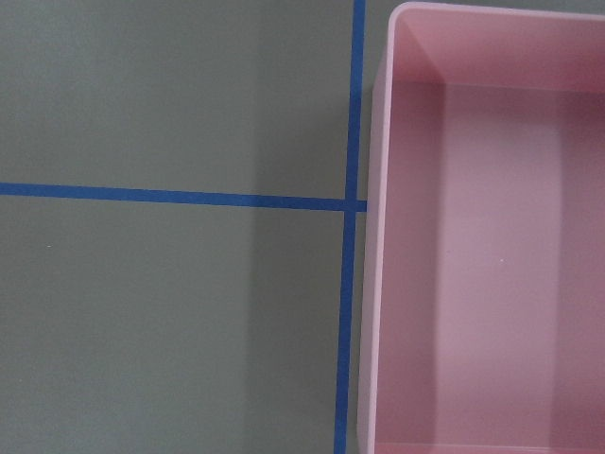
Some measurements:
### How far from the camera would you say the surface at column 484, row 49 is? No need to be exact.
0.32 m

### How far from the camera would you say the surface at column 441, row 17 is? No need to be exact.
0.28 m

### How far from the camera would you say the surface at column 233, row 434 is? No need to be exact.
0.36 m

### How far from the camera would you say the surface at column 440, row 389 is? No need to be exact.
0.36 m

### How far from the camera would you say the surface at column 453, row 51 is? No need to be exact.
0.32 m

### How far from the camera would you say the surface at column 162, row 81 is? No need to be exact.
0.37 m

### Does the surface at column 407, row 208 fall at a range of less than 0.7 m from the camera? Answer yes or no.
yes

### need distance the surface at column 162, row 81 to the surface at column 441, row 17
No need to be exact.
0.23 m

